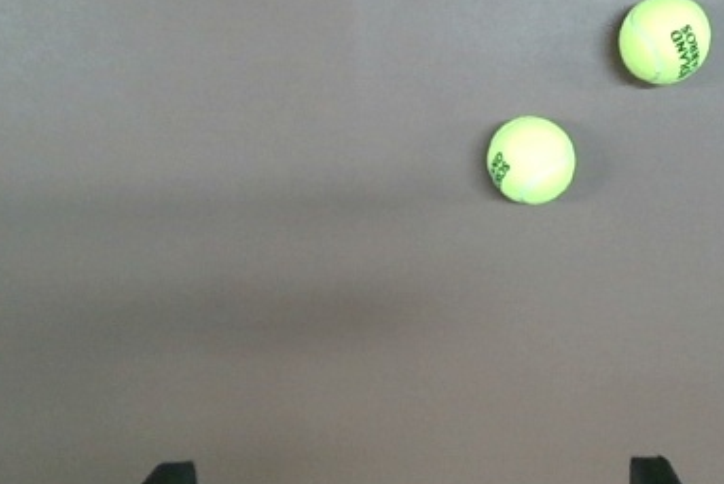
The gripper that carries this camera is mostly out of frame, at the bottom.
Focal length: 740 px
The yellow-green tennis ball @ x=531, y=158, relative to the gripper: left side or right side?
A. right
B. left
A
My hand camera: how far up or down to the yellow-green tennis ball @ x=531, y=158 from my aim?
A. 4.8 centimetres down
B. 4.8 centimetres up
B
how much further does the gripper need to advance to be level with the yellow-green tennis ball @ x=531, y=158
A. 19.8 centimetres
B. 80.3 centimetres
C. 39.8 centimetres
C
